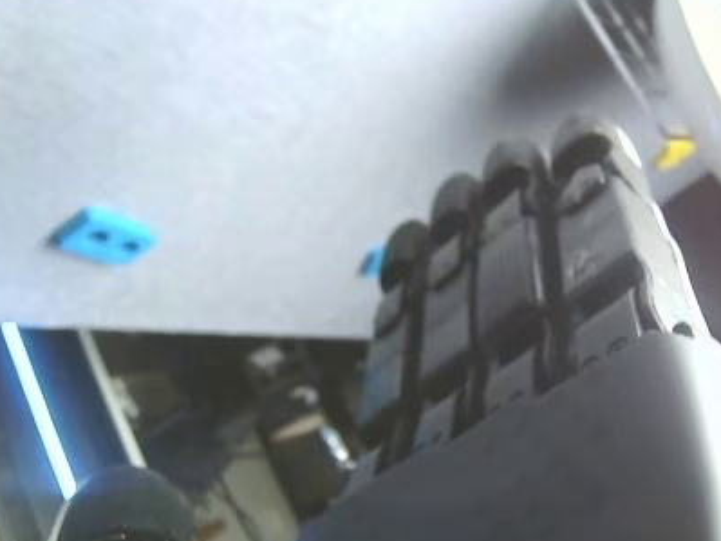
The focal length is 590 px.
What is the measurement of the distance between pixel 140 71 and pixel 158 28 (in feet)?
0.068

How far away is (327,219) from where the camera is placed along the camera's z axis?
0.421 m

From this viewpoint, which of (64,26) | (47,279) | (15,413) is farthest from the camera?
(15,413)

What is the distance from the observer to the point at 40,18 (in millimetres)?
220

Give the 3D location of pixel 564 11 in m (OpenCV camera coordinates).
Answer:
(0.116, -0.146, 0.349)

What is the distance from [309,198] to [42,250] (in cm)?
15.0

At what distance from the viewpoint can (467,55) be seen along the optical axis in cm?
34.3

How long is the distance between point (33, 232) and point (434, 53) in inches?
8.56

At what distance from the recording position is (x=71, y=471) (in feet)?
1.792

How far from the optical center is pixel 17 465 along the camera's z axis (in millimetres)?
518

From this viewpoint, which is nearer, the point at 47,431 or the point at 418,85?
the point at 418,85

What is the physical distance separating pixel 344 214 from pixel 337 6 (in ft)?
0.551

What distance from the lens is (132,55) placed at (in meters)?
0.248

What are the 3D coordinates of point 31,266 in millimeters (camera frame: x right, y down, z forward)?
(-164, 0, 320)

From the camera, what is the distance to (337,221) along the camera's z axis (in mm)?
429

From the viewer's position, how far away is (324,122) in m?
0.334

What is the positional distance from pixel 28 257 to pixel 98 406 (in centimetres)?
35.1

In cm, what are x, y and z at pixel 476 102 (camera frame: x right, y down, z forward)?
(7.3, -10.5, 38.5)

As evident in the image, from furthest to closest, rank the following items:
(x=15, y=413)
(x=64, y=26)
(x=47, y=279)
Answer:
1. (x=15, y=413)
2. (x=47, y=279)
3. (x=64, y=26)

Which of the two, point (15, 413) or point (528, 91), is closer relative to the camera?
point (528, 91)

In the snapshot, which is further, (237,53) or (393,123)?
(393,123)

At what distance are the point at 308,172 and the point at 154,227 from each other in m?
0.091

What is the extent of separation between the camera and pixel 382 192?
1.388 ft
